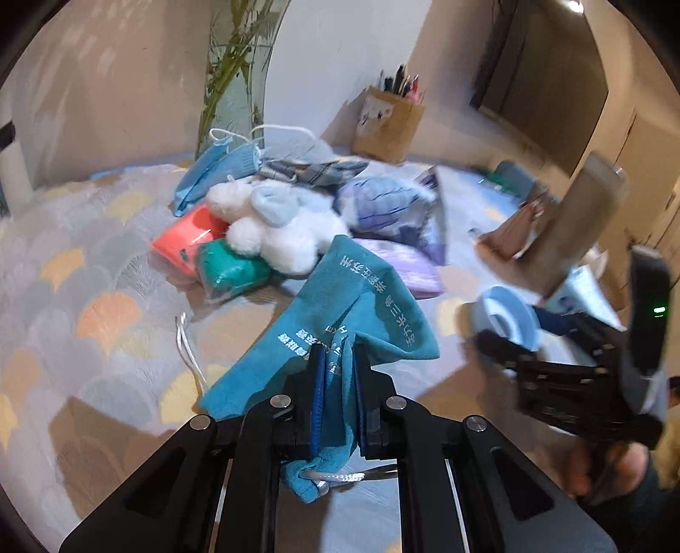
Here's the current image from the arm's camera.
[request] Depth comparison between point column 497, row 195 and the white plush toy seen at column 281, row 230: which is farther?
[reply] point column 497, row 195
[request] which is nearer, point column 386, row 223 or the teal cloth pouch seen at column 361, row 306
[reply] teal cloth pouch seen at column 361, row 306
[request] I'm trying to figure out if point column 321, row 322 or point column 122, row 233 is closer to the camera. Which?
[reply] point column 321, row 322
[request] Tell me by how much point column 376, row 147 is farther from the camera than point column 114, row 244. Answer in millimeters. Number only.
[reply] 202
